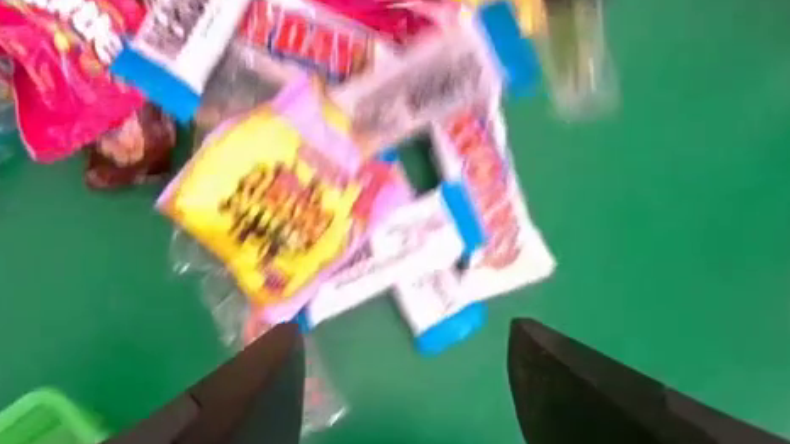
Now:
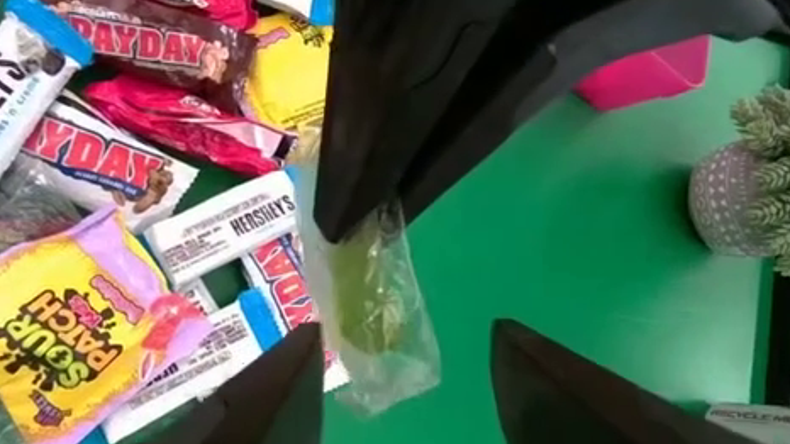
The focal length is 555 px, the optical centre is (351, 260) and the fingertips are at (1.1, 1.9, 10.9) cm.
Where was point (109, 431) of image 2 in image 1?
[313, 310]
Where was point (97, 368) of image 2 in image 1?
[309, 240]
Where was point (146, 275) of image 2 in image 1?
[346, 145]
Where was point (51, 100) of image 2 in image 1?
out of view
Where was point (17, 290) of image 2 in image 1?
[237, 163]
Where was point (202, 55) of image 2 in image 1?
out of view
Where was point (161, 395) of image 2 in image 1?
[360, 279]
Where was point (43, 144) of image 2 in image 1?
[253, 28]
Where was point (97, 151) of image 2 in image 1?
[302, 35]
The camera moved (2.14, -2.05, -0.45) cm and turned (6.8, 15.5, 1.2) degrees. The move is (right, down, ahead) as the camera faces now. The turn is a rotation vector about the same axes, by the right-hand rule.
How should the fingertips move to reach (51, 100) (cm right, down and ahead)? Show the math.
Same point in image 1: out of view, so can't triangulate
Estimated depth ≈ 21.9 cm
Right of the camera ≈ -12.0 cm
Down from the camera ≈ -6.4 cm
From the fingertips = (right, down, depth) − fingertips = (-12.0, -6.4, 21.9) − (1.1, 1.9, 10.9) = (-13.1, -8.3, 11.0) cm
Is that point where the fingertips would close? no
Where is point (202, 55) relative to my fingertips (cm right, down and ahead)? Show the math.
Same point in image 1: out of view, so can't triangulate
Estimated depth ≈ 24.9 cm
Right of the camera = (x − centre x) × depth / focal length = (202 − 351) × 24.9 / 555 = -6.7 cm
Down from the camera = (y − centre y) × depth / focal length = (55 − 260) × 24.9 / 555 = -9.2 cm
From the fingertips = (right, down, depth) − fingertips = (-6.7, -9.2, 24.9) − (1.1, 1.9, 10.9) = (-7.8, -11.1, 14.0) cm
Is that point where the fingertips would close? no
